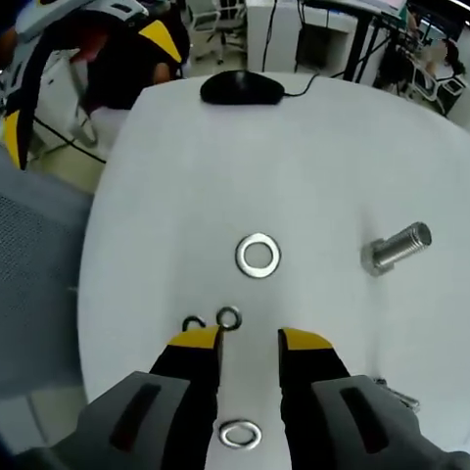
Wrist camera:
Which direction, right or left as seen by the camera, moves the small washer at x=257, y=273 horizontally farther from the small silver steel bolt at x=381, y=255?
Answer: left
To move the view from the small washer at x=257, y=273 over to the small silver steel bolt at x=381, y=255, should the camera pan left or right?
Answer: right
